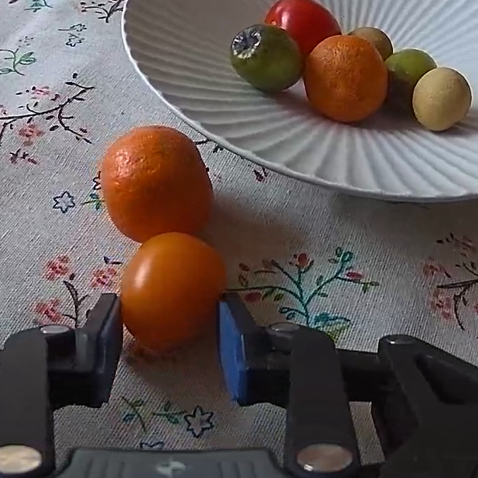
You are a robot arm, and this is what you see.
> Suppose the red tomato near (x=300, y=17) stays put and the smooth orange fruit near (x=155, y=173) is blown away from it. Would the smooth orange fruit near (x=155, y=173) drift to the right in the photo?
No.
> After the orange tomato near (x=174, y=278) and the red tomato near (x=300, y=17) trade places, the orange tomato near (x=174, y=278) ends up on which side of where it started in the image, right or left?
Right.
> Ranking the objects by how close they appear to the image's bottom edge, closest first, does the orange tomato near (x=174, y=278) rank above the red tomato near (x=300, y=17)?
Yes.
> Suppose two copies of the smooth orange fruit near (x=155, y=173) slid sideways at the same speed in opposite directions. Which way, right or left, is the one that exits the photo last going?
Right.
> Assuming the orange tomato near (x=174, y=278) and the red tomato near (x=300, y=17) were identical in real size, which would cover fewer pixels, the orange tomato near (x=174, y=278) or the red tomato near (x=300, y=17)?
The red tomato.
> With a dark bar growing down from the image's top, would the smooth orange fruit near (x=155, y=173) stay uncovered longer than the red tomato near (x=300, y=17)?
Yes.
